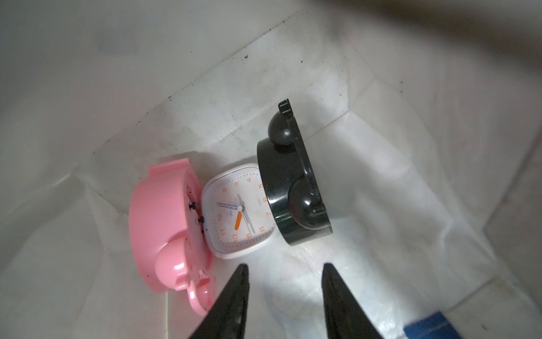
Please report the distance between the lens and pixel (371, 316). In meters, please. Answer: 0.199 m or so.
Quick one: pixel (462, 289) or pixel (242, 310), which is farther out from the camera? Answer: Pixel (462, 289) is deeper.
Is pixel (446, 320) out past 0.5 m from the camera? Answer: No.
am i right that pixel (489, 270) is further from camera than pixel (203, 323) Answer: Yes.
